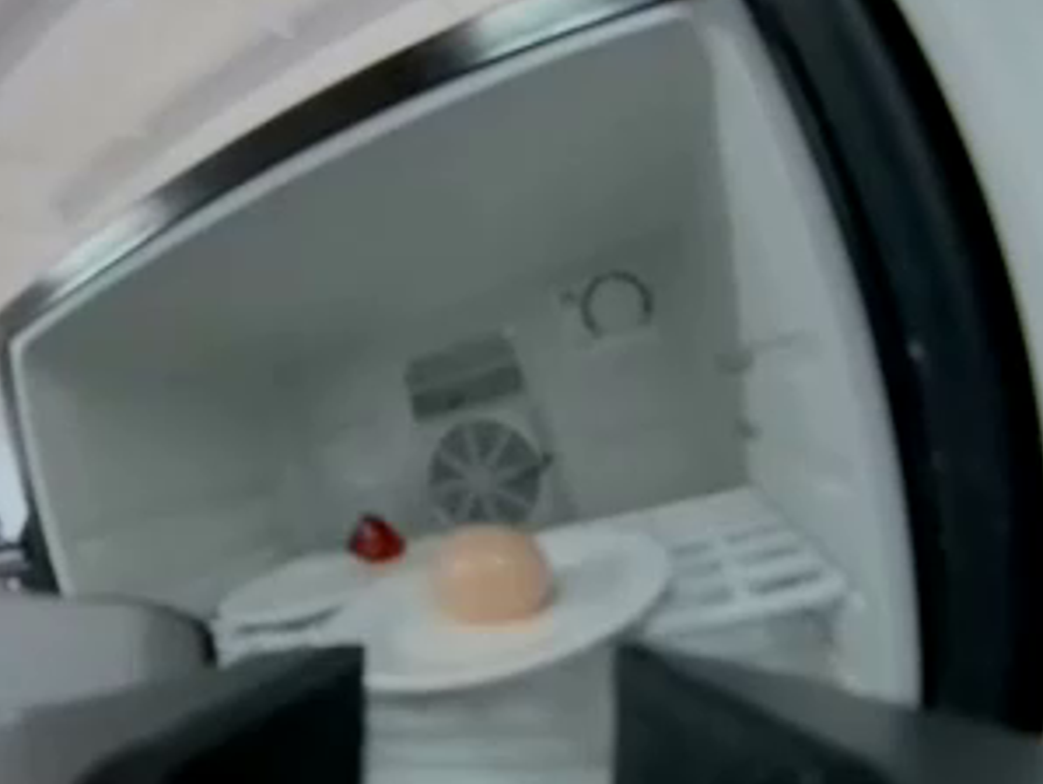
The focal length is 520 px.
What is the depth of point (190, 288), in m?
0.236
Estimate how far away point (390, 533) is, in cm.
35.6
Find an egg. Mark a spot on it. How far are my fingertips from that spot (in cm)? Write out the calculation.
Where the fingertips would meet: pixel (445, 639), depth ≈ 10.7 cm
Egg: pixel (488, 575), depth ≈ 20.1 cm
Forward = object depth − fingertip depth = 20.1 − 10.7 = 9.4 cm
Right of the fingertips ≈ 1.1 cm
Down from the fingertips ≈ 2.0 cm
Total distance = √(forward² + right² + down²) = √(9.4² + 1.1² + 2.0²) = 9.7 cm
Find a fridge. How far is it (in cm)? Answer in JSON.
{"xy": [894, 145], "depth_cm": 7.8}
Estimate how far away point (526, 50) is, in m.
0.150
